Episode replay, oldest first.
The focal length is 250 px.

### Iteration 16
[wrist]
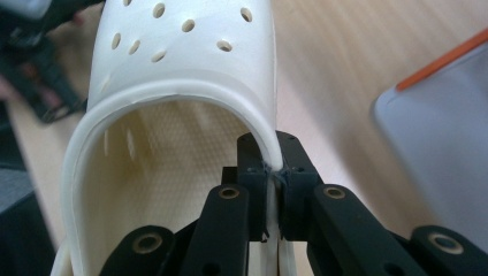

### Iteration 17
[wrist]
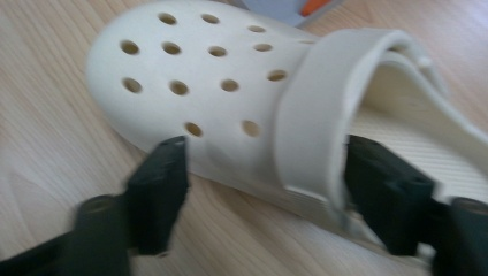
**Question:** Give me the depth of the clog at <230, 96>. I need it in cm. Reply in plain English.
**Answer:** The camera is 11.9 cm from the clog at <230, 96>.

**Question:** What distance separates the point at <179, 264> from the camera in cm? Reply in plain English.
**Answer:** Roughly 16.5 cm.

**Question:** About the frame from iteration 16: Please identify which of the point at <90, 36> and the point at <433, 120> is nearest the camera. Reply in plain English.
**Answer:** Looks like the point at <433, 120>.

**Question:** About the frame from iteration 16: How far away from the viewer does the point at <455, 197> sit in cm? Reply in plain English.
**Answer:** The camera is 21.5 cm from the point at <455, 197>.

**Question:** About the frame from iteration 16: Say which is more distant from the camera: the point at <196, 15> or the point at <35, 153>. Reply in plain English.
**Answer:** That's the point at <35, 153>.

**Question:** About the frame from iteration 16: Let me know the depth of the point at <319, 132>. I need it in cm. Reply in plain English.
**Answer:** About 23.8 cm.

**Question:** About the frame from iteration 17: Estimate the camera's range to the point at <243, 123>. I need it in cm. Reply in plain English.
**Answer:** It's about 11.6 cm away.

